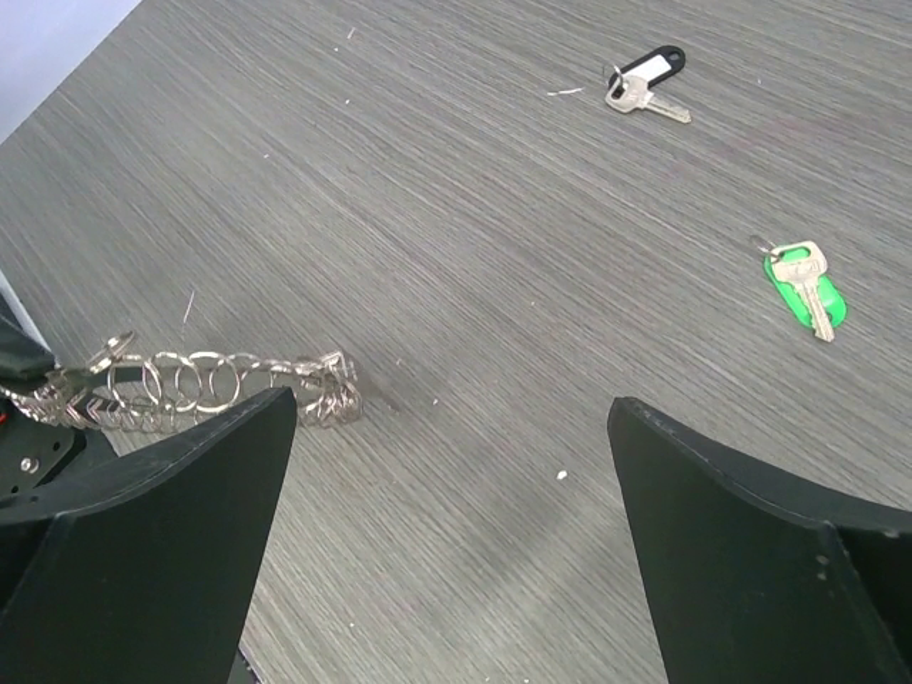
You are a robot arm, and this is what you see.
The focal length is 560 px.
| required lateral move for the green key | right |
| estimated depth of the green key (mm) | 270 |
